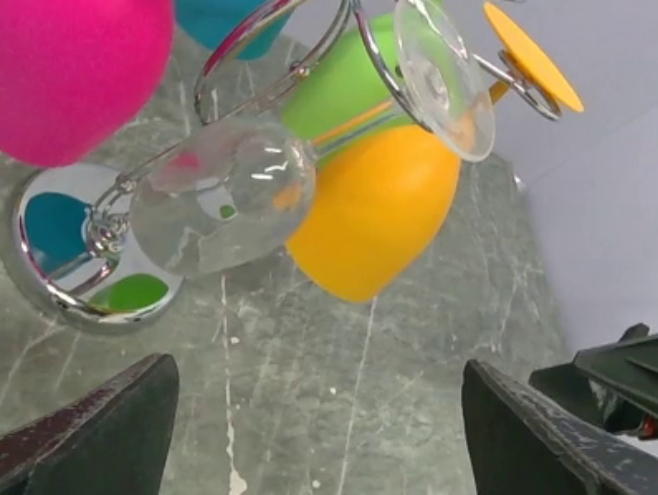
- closer: pixel (134,4) or pixel (468,230): Pixel (134,4).
- camera distance pixel (116,141) minus pixel (577,485): 495 mm.
- farther one between pixel (301,93) and pixel (281,204): Pixel (301,93).
- Distance (pixel (600,156), pixel (134,4)): 952 mm.
